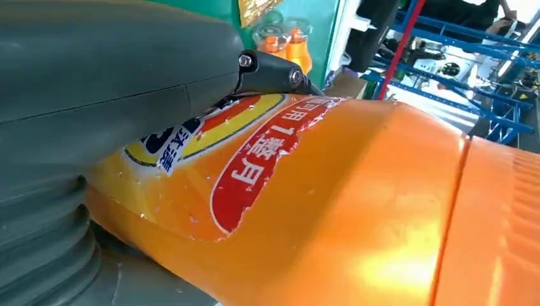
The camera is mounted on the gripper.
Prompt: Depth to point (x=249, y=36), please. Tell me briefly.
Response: Measured from the camera, point (x=249, y=36) is 45.2 cm away.

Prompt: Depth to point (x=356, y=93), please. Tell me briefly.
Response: Measured from the camera, point (x=356, y=93) is 104.6 cm away.

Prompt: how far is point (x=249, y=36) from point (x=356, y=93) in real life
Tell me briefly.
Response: The vector from point (x=356, y=93) to point (x=249, y=36) has a length of 69.3 cm.

